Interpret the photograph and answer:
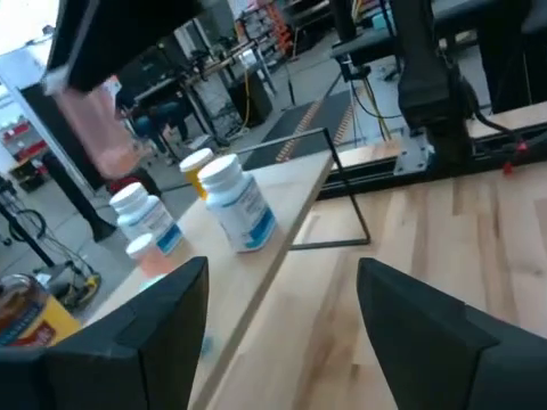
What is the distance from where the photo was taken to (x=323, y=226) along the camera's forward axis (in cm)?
60.3

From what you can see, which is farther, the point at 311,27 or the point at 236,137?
the point at 311,27

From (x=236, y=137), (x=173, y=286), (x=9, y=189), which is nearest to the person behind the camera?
(x=173, y=286)

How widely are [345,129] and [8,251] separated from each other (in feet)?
11.615

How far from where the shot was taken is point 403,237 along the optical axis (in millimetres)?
499

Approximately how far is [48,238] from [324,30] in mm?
4249

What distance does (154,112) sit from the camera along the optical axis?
415.8cm

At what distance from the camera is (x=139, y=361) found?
0.056m

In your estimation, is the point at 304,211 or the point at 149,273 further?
the point at 304,211

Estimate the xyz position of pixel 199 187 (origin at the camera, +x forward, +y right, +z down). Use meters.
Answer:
(0.472, -0.095, -0.023)

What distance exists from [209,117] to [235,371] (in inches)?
158.94

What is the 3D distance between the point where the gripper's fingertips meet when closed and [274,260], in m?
0.212

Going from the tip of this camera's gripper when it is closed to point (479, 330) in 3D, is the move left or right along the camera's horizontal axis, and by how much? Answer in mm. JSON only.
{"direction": "right", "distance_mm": 32}

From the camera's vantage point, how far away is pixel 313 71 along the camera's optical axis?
4.889 metres

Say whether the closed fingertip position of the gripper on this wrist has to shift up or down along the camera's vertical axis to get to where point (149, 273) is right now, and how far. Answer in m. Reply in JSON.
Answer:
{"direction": "down", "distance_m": 0.042}

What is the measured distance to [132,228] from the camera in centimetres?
38.9

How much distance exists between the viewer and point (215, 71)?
417.3cm

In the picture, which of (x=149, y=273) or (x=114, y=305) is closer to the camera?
(x=149, y=273)

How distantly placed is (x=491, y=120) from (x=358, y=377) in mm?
507

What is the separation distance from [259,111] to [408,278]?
13.762 feet

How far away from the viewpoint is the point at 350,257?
0.511m

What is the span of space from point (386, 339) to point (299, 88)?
4706mm

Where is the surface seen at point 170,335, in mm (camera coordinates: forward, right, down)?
(70, -20, 25)

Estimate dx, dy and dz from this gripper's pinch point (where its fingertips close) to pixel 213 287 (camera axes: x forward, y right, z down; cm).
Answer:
(21.3, -5.6, 5.3)

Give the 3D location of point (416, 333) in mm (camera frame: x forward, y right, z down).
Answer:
(77, 29, 26)

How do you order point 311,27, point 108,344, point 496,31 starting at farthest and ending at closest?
point 311,27 → point 496,31 → point 108,344

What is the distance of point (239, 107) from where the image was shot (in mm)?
4175
